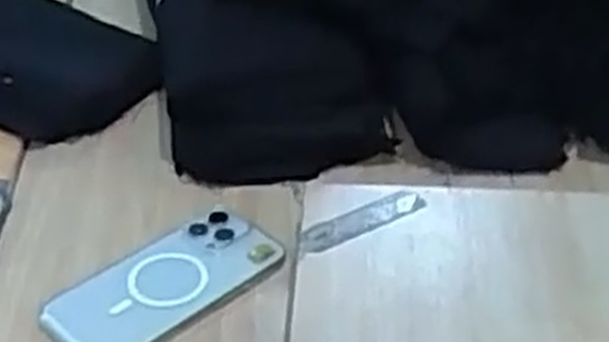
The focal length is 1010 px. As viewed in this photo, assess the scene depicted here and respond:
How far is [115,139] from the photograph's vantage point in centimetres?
86.2

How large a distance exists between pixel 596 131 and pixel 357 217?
25.7 centimetres

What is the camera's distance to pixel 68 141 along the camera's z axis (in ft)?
2.81

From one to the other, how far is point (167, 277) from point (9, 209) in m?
0.14

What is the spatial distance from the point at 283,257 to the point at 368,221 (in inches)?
2.72

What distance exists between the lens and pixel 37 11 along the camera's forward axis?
96.5cm

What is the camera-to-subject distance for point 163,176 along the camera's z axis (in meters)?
0.82

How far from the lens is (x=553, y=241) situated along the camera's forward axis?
2.256 ft

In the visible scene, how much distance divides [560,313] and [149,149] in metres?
0.38

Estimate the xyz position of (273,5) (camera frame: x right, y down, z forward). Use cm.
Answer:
(-2.5, -13.8, 84.6)

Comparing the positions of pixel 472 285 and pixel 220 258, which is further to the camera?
pixel 220 258

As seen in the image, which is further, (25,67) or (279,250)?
(25,67)

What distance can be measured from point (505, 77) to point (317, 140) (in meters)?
0.18

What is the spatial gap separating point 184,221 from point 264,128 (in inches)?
3.84

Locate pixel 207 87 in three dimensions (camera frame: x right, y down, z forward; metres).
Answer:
(-0.076, -0.066, 0.800)

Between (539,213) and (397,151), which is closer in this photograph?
(539,213)

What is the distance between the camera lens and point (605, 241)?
67.6cm

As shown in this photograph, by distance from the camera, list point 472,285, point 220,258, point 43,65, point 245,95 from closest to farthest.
1. point 472,285
2. point 220,258
3. point 245,95
4. point 43,65

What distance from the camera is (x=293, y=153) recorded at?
31.50 inches

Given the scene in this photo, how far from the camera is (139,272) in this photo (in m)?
0.72

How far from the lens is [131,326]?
0.68m

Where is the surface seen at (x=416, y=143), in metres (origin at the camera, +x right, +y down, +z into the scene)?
(0.096, -0.024, 0.859)

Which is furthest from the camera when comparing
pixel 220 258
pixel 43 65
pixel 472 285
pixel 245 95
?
pixel 43 65
